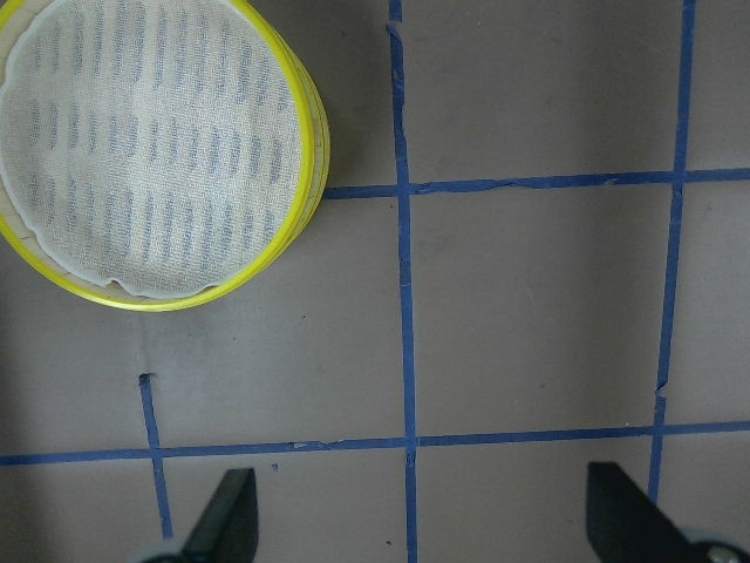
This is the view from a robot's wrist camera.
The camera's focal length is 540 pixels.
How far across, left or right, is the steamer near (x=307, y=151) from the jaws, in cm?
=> Just about 5.7 centimeters left.
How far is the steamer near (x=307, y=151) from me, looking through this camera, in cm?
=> About 34.0 centimeters from the camera.
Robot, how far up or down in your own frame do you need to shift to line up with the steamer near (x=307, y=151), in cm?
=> Approximately 12.0 centimeters up.
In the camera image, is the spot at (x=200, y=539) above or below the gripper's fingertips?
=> In the camera image, the spot at (x=200, y=539) is below the gripper's fingertips.
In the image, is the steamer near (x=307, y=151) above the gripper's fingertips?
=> Yes.
